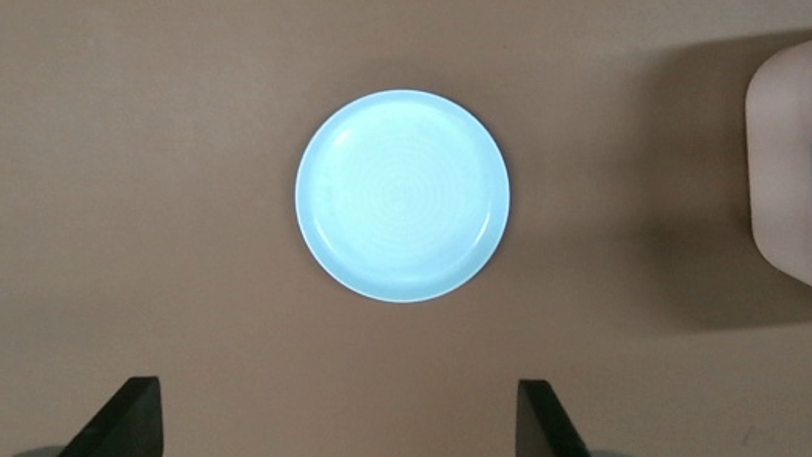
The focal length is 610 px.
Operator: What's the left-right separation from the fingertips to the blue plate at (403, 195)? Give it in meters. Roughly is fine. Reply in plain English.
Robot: Centering the tool tip on the blue plate at (403, 195) calls for a sideways translation of 0.03 meters to the right.
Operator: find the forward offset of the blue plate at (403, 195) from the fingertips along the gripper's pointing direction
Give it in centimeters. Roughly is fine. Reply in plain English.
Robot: To be level with the blue plate at (403, 195), the gripper must still advance 37 centimeters.
